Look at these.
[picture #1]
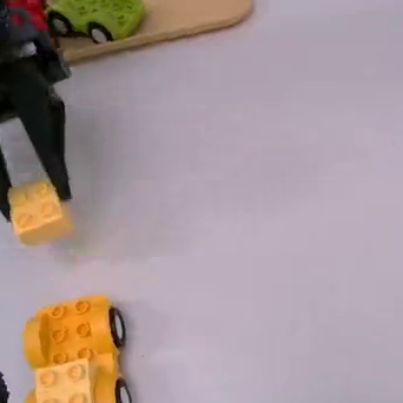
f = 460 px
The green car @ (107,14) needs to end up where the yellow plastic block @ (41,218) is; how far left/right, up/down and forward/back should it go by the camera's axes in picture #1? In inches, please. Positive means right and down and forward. +0.0, +7.9, -6.2
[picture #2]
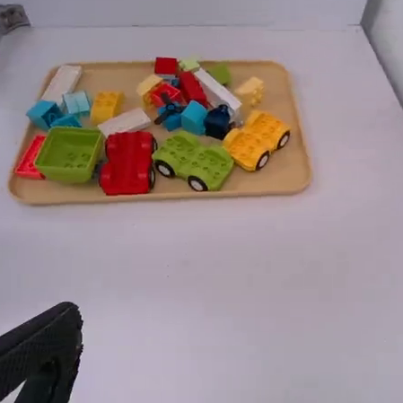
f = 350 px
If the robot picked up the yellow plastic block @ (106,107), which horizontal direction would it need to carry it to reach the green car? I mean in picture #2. right
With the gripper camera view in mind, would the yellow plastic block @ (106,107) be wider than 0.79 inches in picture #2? Yes
